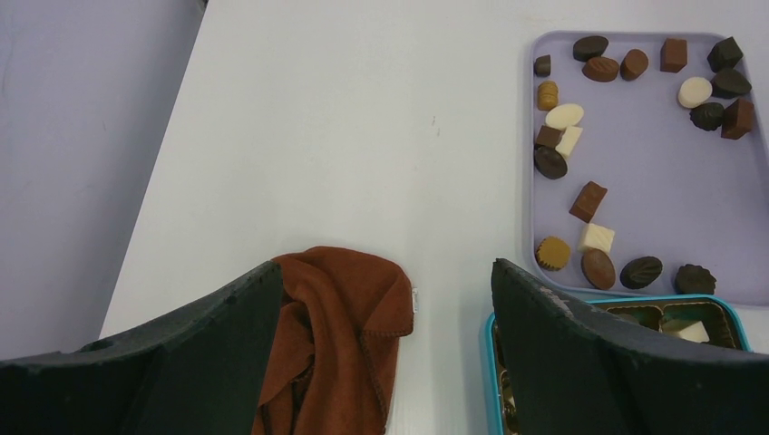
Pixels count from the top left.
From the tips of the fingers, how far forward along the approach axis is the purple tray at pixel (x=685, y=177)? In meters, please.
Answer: About 0.19 meters, forward only.
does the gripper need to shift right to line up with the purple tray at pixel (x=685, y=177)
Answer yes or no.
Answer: yes
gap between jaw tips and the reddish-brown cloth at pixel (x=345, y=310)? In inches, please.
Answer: About 9 inches straight-line.
